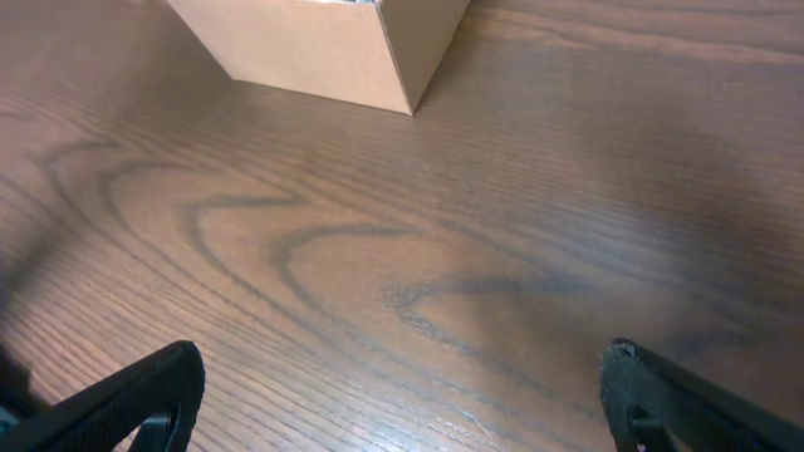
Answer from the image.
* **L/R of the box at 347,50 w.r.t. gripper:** left
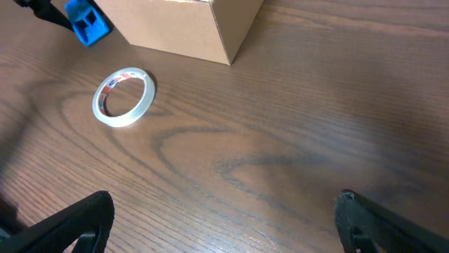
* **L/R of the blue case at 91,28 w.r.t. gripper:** left
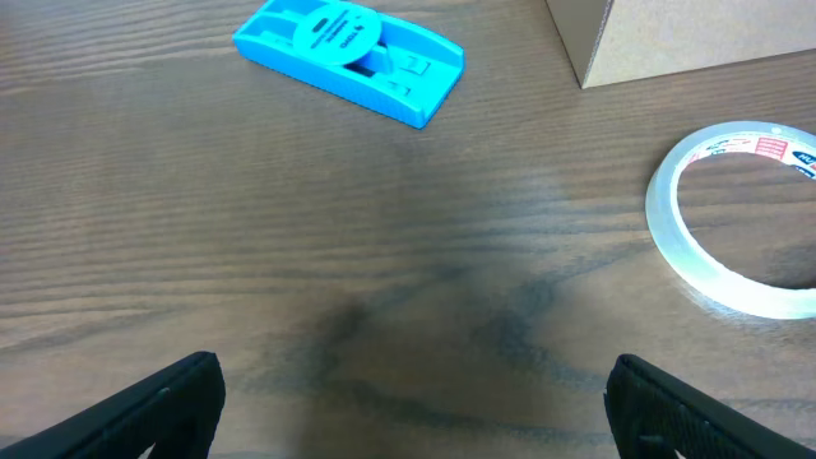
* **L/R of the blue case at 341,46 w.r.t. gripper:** left
